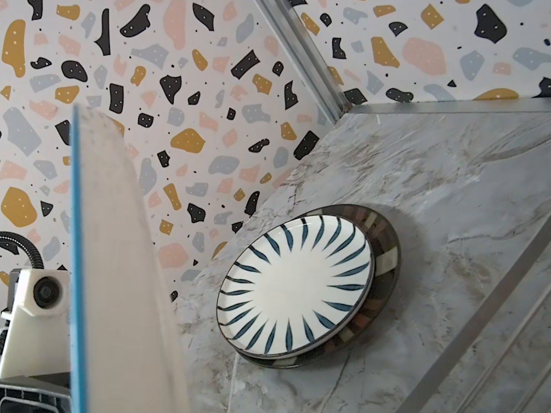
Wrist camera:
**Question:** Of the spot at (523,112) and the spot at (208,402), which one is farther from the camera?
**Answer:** The spot at (523,112)

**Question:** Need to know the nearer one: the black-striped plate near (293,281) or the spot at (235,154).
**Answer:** The black-striped plate near (293,281)

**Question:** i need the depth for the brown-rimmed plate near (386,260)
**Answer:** 42.3 centimeters

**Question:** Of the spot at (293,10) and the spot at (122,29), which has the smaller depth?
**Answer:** The spot at (122,29)

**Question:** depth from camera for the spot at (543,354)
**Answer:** 32.2 centimeters

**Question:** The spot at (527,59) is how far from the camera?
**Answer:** 51.7 centimeters

